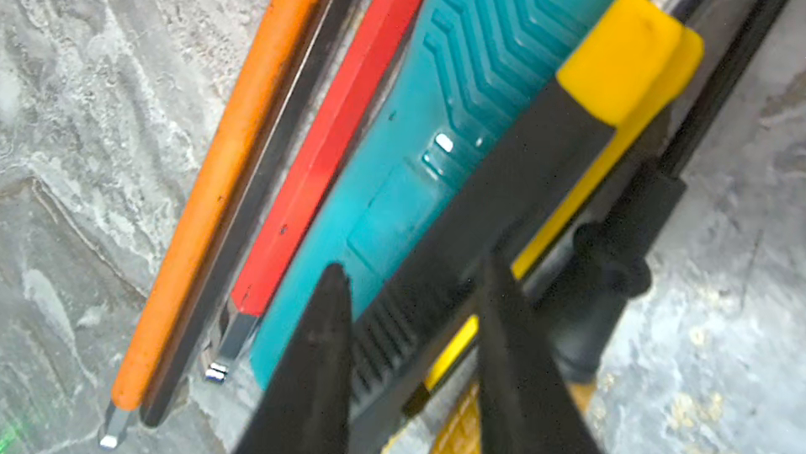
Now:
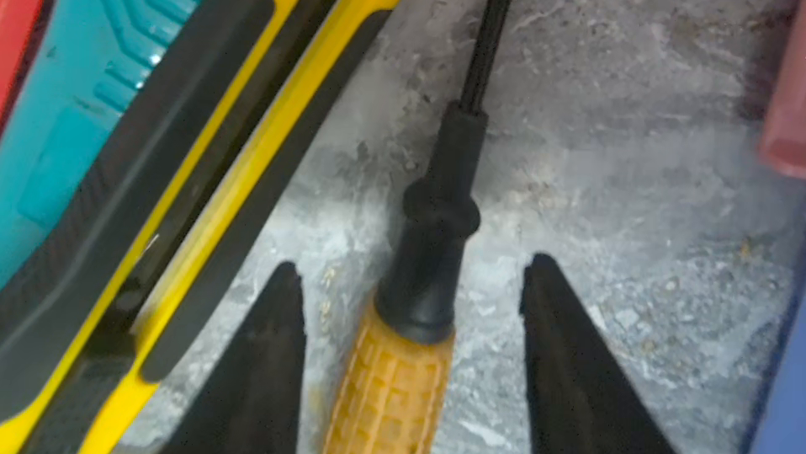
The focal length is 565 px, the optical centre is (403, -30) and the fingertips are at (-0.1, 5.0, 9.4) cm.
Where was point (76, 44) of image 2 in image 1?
[413, 112]
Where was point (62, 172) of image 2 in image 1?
[386, 220]
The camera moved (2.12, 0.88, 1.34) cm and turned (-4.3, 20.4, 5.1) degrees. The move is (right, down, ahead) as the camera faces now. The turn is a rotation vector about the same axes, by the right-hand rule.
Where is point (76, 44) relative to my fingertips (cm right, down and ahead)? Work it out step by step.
Same point in image 1: (413, 112)
Lens distortion: small
With the camera's turn undone = (413, 112) rotated by (4.3, -20.4, -5.1) degrees = (218, 82)
Disparity in x = 218 - 76 = 142 px
Pixels from centre = 218 - 403 = -185 px
Depth = (focal length * move right - pixels from centre * move ahead) / disparity = (565 * 2.12 - (-185) * 1.34) / 142 = (1197.8 - (-247.9)) / 142 = 1445.7 / 142 = 10.2 cm
Right of the camera = (x - centre x) * depth / focal length = (76 - 403) * 10.2 / 565 = -5.9 cm
Down from the camera = (y - centre y) * depth / focal length = (44 - (-30)) * 10.2 / 565 = 1.3 cm
Offset = (right, down, depth) - fingertips = (-5.9, 1.3, 10.2) - (-0.1, 5.0, 9.4) = (-5.8, -3.7, 0.8) cm
Between the fingers? no
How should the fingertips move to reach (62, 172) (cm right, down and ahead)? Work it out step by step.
Same point in image 1: (386, 220)
Lens distortion: small
With the camera's turn undone = (386, 220) rotated by (4.3, -20.4, -5.1) degrees = (200, 196)
Disparity in x = 200 - 62 = 138 px
Pixels from centre = 200 - 403 = -203 px
Depth = (focal length * move right - pixels from centre * move ahead) / disparity = (565 * 2.12 - (-203) * 1.34) / 138 = (1197.8 - (-272.02)) / 138 = 1469.82 / 138 = 10.7 cm
Right of the camera ≈ -6.4 cm
Down from the camera ≈ 3.6 cm
Offset = (right, down, depth) - fingertips = (-6.4, 3.6, 10.7) - (-0.1, 5.0, 9.4) = (-6.3, -1.4, 1.3) cm
Between the fingers? no
